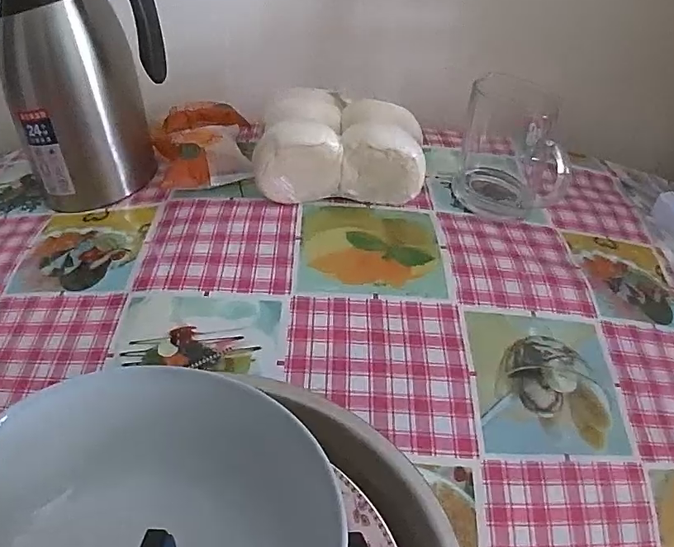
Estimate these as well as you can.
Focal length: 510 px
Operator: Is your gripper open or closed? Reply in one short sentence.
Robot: My gripper looks open, with its two dark tips apart at the bottom edge.
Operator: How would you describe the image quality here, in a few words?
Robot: Slightly soft and grainy
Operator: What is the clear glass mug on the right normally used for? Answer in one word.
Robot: Drinking
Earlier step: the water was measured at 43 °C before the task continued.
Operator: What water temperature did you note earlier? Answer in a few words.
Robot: 43 °C
Operator: Find the depth of the spot at 411,490.
Robot: 7.9 inches
